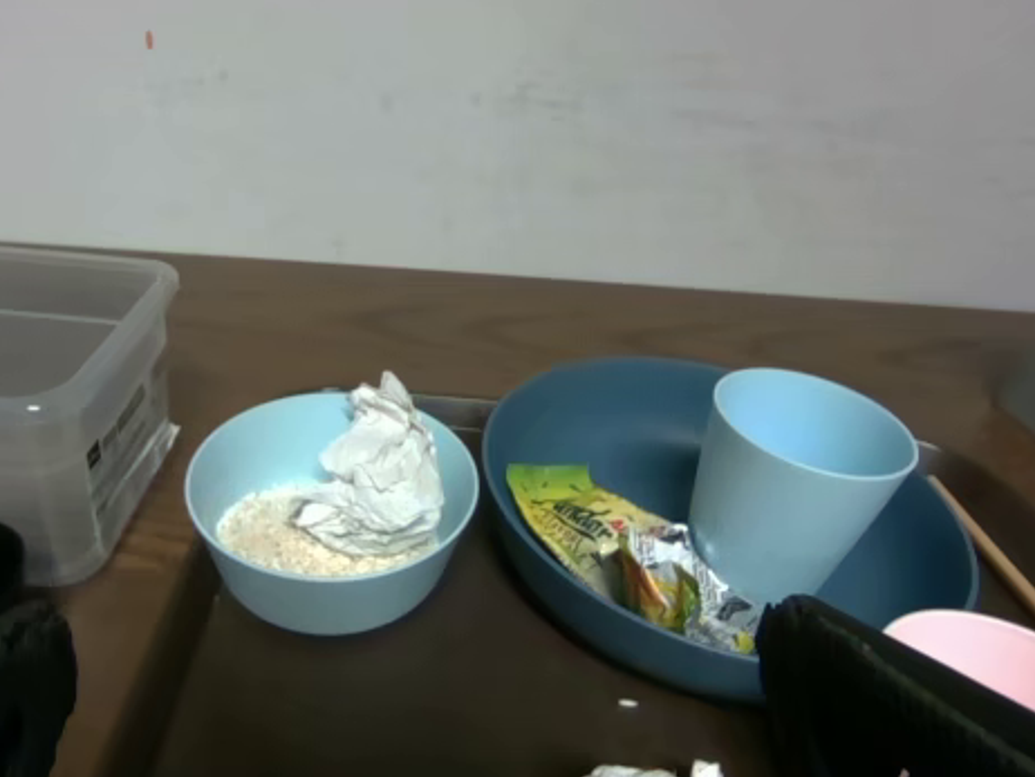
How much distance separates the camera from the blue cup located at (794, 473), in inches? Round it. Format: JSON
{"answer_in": 10}
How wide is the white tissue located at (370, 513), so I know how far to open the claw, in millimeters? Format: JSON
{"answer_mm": 54}
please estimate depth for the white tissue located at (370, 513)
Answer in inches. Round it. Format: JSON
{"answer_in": 12}
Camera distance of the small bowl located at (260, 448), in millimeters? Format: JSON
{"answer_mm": 339}
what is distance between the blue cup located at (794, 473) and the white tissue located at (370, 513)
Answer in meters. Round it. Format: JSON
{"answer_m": 0.16}
